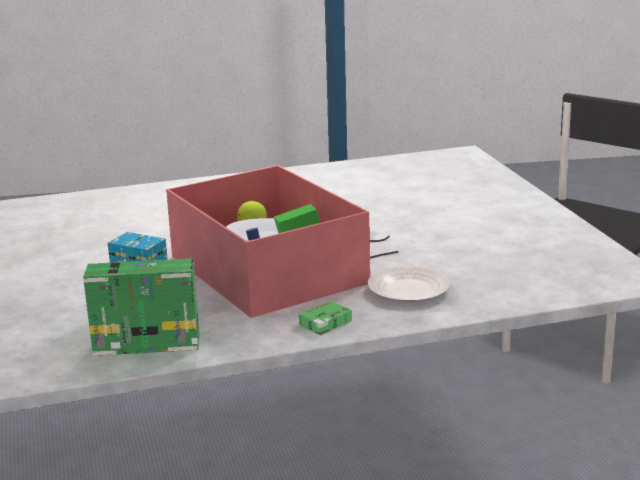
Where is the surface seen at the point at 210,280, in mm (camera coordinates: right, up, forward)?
(-243, -90, 2337)

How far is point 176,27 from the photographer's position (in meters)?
5.229

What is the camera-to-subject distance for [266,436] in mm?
3283

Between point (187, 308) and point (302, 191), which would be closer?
point (187, 308)

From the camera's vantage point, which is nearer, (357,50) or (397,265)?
(397,265)

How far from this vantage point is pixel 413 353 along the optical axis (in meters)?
3.754

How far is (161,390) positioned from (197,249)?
1.324m

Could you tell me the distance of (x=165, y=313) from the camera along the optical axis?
6.675 feet

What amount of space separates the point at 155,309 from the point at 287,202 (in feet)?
2.102

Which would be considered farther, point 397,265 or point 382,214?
point 382,214

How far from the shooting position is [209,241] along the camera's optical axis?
229.2cm

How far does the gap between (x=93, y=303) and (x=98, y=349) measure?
0.326ft

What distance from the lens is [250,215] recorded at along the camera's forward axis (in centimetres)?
247.5

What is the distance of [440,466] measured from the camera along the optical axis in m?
3.107

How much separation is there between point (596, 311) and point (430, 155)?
1074mm

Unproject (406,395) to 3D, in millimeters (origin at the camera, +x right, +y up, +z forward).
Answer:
(286, -515, 3488)

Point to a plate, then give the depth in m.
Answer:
(408, 283), 2.320 m

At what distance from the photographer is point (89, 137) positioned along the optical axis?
5387 millimetres
